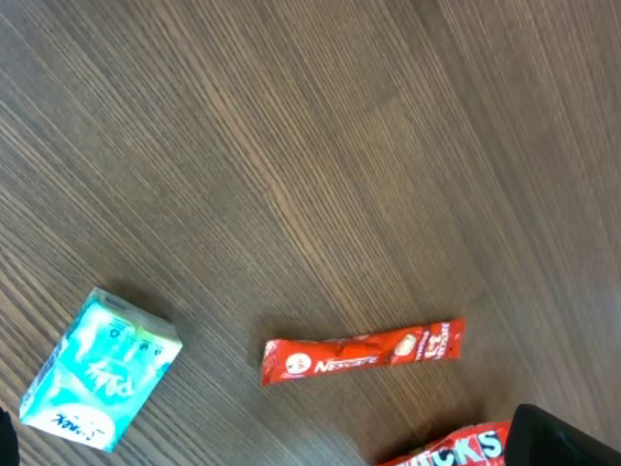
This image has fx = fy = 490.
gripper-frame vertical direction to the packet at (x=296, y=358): down
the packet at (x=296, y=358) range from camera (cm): 29.9
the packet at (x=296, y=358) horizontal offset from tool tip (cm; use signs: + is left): -2.1
